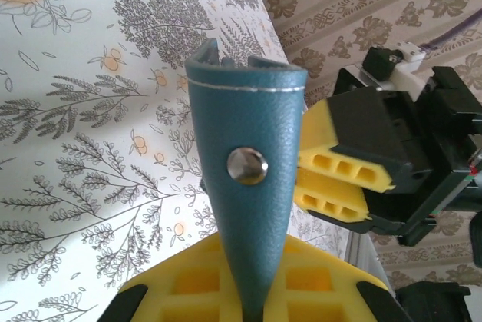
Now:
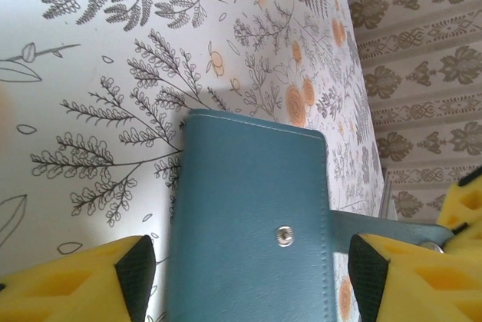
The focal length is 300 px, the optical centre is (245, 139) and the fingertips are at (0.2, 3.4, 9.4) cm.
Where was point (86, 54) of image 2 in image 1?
[21, 163]
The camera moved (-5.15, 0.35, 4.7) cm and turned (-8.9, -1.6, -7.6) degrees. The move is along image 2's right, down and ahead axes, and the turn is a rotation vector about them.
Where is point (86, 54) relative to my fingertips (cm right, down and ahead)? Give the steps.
Match in image 1: (21, 163)
Lens distortion: small
Corrected for the turn = (21, 163) rotated by (8.9, 1.6, 7.6) degrees = (34, 87)
Parallax in x = 34 − 86 = -52 px
Pixels from centre = 34 − 245 = -211 px
Depth = (focal length × move right − pixels from centre × move ahead) ÷ parallax = (300 × (-5.15) − (-211) × 4.7) ÷ (-52) = (-1545 − (-991.7)) ÷ (-52) = -553.3 ÷ (-52) = 10.6 cm
Right of the camera = (x − centre x) × depth ÷ focal length = (86 − 245) × 10.6 ÷ 300 = -5.6 cm
Down from the camera = (y − centre y) × depth ÷ focal length = (54 − 139) × 10.6 ÷ 300 = -3.0 cm
Offset = (right, down, depth) − fingertips = (-5.6, -3.0, 10.6) − (0.2, 3.4, 9.4) = (-5.8, -6.4, 1.2) cm
Between the fingers? no
